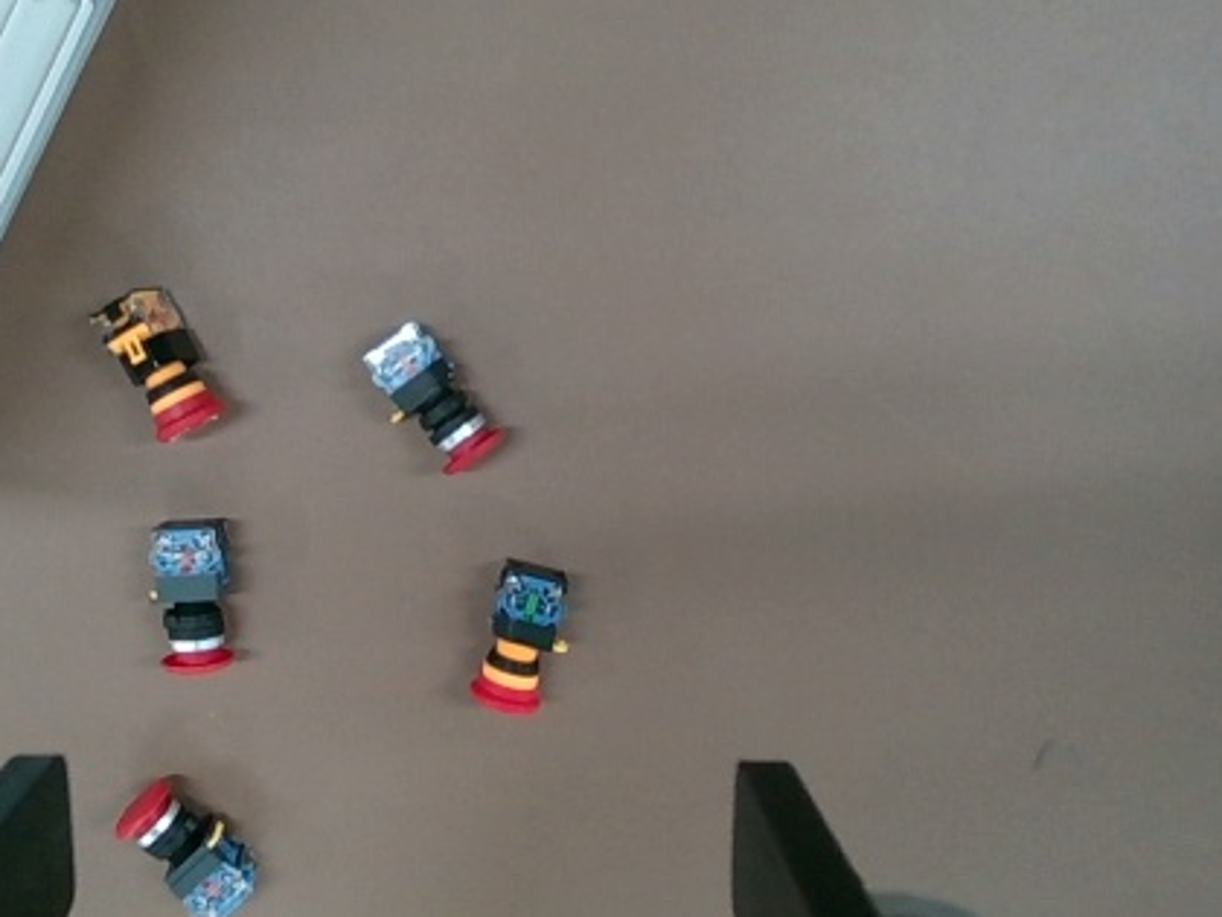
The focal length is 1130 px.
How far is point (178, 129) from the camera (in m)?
0.58
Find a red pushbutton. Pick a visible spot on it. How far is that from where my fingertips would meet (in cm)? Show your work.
Where the fingertips would meet: at (400, 826), depth ≈ 16.4 cm
Red pushbutton: at (187, 851), depth ≈ 60.4 cm
Ahead = object depth − fingertip depth = 60.4 − 16.4 = 44.0 cm
Right of the fingertips ≈ -14.2 cm
Down from the fingertips ≈ 18.0 cm
Distance = √(ahead² + right² + down²) = √(44.0² + (-14.2)² + 18.0²) = 49.6 cm
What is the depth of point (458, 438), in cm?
57.9
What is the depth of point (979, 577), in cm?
61.3
